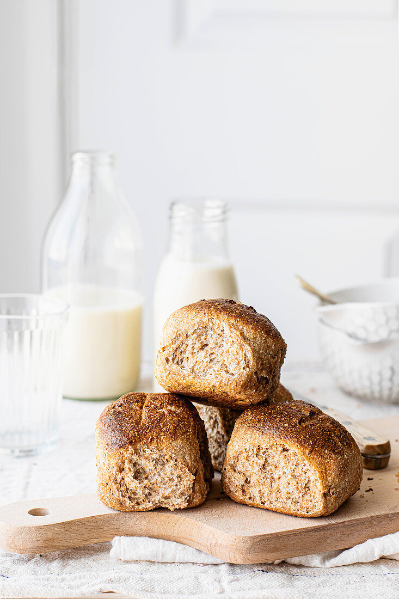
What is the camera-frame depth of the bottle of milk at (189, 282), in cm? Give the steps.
Opposite edges: (222, 201), (154, 354)
True span across the view ≈ 13.6 cm
Span in pixels = sqrt((222 - 154)^2 + (354 - 201)^2) = 167 px
Focal length ≈ 1280 px
Depth = focal length * true span / span in pixels = 1280 * 13.6 / 167 = 104.2 cm
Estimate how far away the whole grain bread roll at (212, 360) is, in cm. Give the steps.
Opposite edges: (156, 354), (285, 354)
True span across the view ≈ 8.4 cm
Span in pixels = 285 - 156 = 129 px
Depth = focal length * true span / span in pixels = 1280 * 8.4 / 129 = 83.3 cm
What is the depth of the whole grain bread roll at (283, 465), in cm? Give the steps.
Opposite edges: (222, 470), (363, 470)
True span across the view ≈ 9.1 cm
Span in pixels = 363 - 222 = 141 px
Depth = focal length * true span / span in pixels = 1280 * 9.1 / 141 = 82.6 cm
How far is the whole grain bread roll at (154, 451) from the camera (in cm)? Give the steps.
Opposite edges: (152, 392), (152, 509)
True span across the view ≈ 7.5 cm
Span in pixels = 509 - 392 = 117 px
Depth = focal length * true span / span in pixels = 1280 * 7.5 / 117 = 82.1 cm
